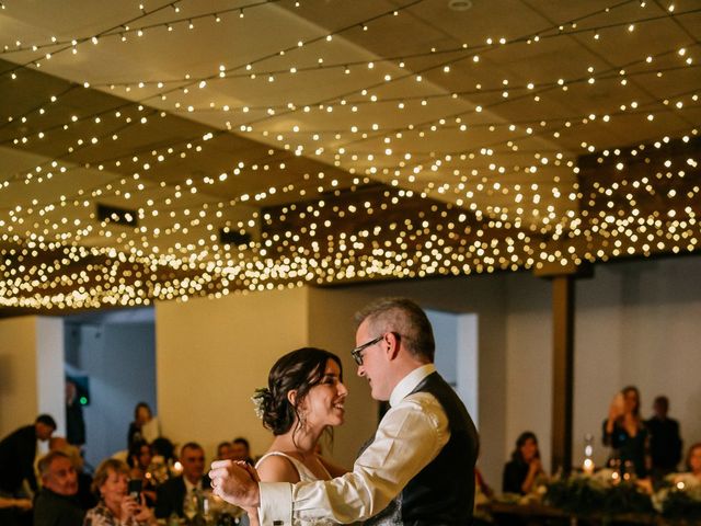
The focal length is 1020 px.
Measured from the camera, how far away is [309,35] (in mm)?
4918

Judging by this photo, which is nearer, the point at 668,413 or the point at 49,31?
the point at 49,31

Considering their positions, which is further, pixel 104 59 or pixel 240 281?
pixel 240 281

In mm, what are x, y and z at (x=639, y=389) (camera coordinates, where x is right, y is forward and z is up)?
(2944, 10445, -1290)

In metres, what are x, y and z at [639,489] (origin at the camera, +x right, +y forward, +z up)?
(1.77, 6.30, -1.39)

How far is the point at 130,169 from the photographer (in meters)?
7.85

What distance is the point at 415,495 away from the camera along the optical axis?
215cm

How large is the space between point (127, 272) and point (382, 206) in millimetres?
2922

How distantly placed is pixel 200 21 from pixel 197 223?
16.4 ft

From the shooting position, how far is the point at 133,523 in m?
4.57

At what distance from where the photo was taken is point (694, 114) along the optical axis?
22.0ft

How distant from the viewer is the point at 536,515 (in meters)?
7.10

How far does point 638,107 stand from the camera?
643 centimetres

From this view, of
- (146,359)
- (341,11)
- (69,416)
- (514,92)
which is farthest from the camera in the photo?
(146,359)

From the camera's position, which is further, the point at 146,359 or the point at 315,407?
the point at 146,359

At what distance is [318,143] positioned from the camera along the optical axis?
22.7ft

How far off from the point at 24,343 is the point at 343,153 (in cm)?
680

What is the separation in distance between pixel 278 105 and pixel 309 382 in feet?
12.0

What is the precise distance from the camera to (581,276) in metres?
8.78

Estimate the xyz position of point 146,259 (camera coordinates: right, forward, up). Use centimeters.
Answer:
(-197, 987, 4)

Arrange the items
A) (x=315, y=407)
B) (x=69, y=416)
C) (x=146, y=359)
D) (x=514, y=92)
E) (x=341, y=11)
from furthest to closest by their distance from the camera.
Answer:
(x=146, y=359) > (x=69, y=416) > (x=514, y=92) > (x=341, y=11) > (x=315, y=407)

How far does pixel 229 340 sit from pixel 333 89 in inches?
198

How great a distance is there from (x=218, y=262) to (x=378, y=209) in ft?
5.91
